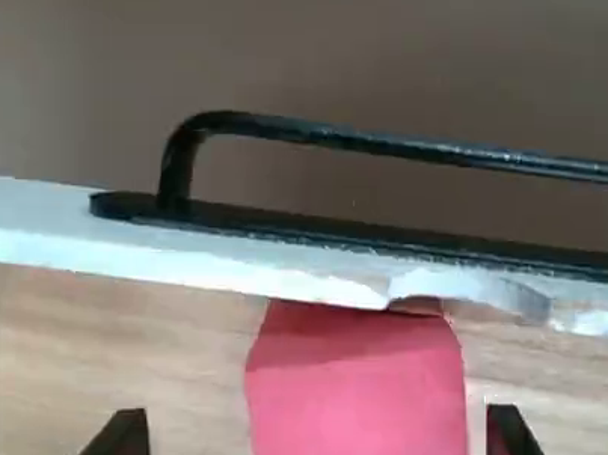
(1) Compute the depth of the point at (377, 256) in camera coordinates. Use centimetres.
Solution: roughly 16.2cm
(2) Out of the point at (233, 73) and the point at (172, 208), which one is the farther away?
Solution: the point at (233, 73)
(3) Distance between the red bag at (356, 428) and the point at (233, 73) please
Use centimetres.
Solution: roughly 19.8cm
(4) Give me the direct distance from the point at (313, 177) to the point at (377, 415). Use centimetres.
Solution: roughly 17.0cm
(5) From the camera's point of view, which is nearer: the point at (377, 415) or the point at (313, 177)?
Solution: the point at (377, 415)
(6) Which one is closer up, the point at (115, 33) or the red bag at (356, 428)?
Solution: the red bag at (356, 428)
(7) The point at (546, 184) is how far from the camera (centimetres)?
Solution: roughly 30.0cm
